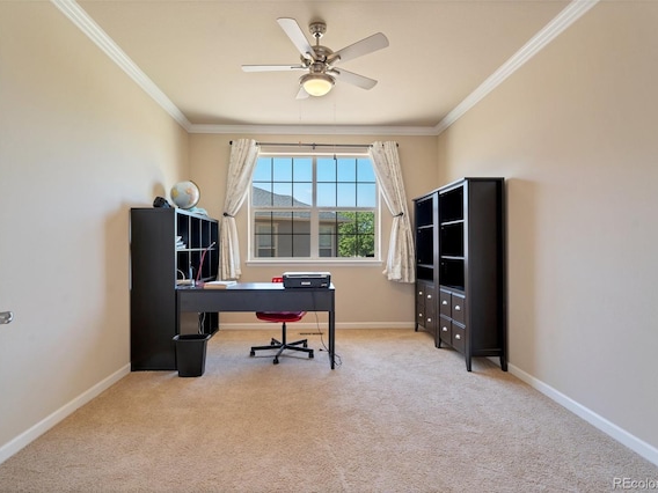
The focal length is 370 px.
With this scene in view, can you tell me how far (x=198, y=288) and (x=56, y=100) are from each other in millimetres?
1737

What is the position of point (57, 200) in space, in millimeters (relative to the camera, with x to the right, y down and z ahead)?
(-1700, -287, 2275)

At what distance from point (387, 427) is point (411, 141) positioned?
3.80m

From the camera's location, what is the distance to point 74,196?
2448 millimetres

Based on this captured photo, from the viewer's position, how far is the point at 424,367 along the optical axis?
3.42m

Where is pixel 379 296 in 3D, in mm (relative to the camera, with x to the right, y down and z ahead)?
(664, 668, 4965)

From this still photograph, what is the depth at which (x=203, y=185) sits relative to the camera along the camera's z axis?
4.86 m

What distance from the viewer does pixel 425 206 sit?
4.70m

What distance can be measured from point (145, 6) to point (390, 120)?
3036 mm

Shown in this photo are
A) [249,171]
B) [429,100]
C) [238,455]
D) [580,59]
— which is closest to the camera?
[238,455]

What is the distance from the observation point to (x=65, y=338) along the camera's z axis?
236 cm

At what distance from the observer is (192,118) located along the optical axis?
454cm

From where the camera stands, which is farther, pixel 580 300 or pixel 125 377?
pixel 125 377

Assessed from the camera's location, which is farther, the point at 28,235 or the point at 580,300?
the point at 580,300

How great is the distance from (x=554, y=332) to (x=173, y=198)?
3.60 meters

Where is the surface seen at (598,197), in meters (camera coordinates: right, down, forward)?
(1.63, -0.30, 2.32)

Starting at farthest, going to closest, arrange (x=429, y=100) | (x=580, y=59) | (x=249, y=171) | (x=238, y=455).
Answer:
(x=249, y=171), (x=429, y=100), (x=580, y=59), (x=238, y=455)

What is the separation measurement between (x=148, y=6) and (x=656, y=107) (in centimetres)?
300

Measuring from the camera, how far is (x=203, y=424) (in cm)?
230

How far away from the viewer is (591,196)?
237cm

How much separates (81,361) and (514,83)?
4011 millimetres

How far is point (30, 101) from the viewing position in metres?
2.06

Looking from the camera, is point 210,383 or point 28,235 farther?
point 210,383
